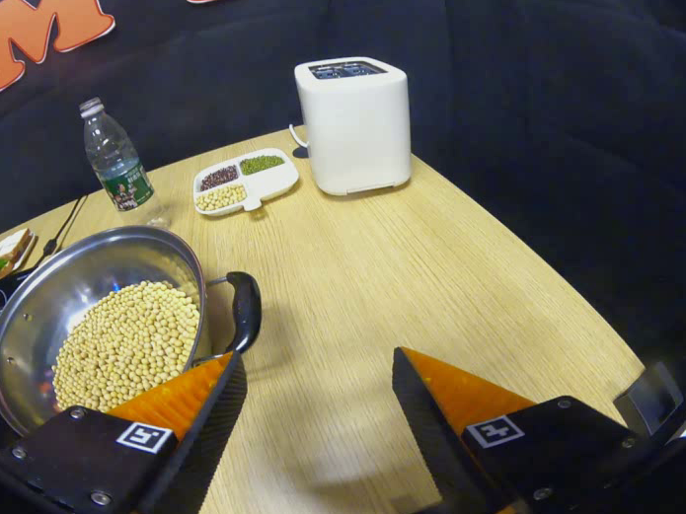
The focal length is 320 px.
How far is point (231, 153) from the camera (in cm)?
60.5
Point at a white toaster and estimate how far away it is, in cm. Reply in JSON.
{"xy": [354, 123], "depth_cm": 33.0}
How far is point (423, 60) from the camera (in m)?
0.71
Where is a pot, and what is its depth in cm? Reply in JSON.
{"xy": [75, 282], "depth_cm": 27.8}
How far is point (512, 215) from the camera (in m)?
0.70
